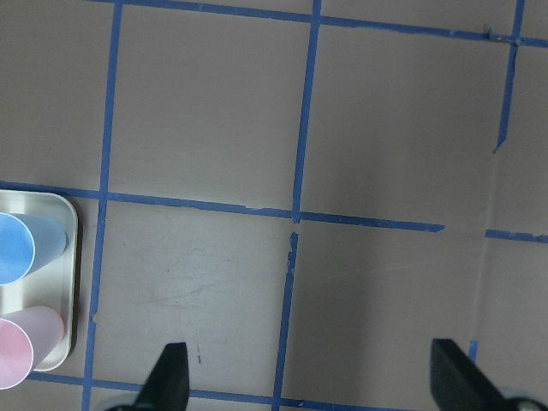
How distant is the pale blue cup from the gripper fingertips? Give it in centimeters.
about 36.3 centimeters
